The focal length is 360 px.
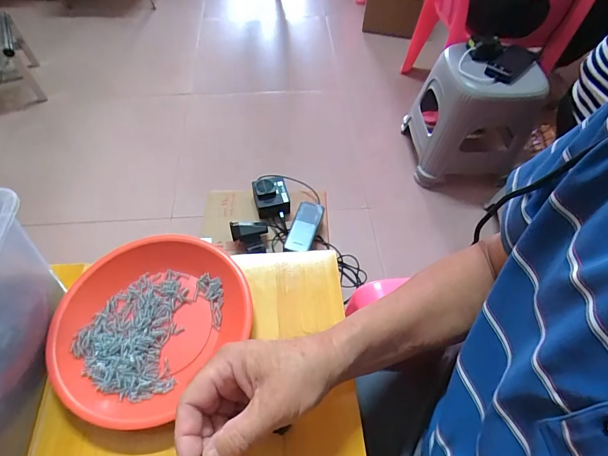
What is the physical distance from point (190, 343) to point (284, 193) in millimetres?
454

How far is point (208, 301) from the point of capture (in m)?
0.40

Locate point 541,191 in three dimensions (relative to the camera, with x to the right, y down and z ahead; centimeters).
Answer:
(18.6, -2.8, 28.3)

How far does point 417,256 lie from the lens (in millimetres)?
1092

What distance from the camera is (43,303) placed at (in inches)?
13.88

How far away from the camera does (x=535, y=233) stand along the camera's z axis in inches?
10.45

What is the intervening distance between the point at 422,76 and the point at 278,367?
1.73 metres

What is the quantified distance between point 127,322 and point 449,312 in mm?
330

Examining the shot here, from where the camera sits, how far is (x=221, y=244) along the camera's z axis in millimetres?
763

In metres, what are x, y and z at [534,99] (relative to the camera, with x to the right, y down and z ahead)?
(0.657, -0.366, 1.030)

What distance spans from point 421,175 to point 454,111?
8.52 inches

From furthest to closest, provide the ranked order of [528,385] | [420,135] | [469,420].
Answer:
[420,135] → [469,420] → [528,385]

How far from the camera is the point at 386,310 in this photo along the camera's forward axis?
1.066 feet

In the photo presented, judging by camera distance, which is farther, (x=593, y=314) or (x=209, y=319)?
(x=209, y=319)

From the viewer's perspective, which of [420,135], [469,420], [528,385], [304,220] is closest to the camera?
[528,385]

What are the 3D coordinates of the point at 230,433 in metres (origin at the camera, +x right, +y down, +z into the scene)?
(-0.050, 0.141, 0.246)

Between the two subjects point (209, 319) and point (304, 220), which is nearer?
point (209, 319)

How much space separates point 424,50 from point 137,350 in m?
1.68

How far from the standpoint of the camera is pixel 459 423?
0.993 ft

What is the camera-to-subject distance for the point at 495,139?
1086 mm

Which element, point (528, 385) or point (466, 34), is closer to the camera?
point (528, 385)

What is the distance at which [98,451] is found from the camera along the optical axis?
1.064ft

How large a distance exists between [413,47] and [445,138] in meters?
0.67
